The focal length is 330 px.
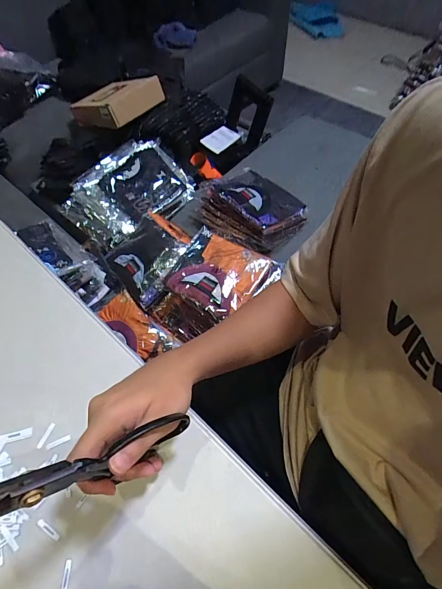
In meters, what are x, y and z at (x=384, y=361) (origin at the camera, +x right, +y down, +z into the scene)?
(0.190, 0.078, 0.389)

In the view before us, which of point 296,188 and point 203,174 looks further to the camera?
point 203,174

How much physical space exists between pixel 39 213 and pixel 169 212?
42.4 cm

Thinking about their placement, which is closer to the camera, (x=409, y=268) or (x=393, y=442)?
(x=409, y=268)

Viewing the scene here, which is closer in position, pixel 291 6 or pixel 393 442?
pixel 393 442

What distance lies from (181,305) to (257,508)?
0.54 meters

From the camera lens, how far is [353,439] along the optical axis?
1.289 ft

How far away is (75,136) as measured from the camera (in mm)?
1167

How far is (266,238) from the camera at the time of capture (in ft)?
2.75

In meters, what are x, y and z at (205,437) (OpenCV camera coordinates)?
(-0.016, 0.151, 0.352)

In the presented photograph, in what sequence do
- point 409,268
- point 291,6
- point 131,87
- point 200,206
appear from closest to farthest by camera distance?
point 409,268 → point 200,206 → point 131,87 → point 291,6

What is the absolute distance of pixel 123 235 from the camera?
37.14 inches

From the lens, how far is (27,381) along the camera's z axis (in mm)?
399

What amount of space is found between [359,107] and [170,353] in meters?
2.29

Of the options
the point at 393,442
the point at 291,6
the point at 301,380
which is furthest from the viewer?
the point at 291,6

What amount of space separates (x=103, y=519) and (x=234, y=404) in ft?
0.76

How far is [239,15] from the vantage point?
64.85 inches

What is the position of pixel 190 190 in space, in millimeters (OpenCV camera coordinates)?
(-95, -320, 1030)

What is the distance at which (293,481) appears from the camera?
0.45m

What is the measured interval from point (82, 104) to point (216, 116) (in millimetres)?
483

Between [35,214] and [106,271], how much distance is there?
1.337 feet

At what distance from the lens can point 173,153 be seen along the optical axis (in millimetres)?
1214

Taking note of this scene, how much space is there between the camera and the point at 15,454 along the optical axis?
355mm
